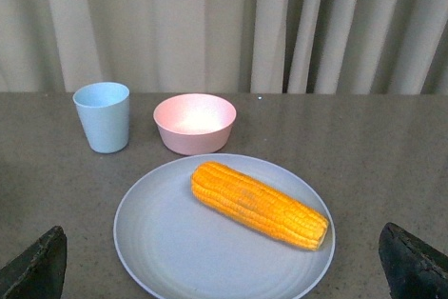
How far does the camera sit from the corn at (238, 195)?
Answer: Around 40.0cm.
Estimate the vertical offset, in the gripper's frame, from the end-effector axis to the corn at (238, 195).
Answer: Down by 17.2cm.
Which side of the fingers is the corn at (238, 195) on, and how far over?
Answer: Right by 4.1cm.
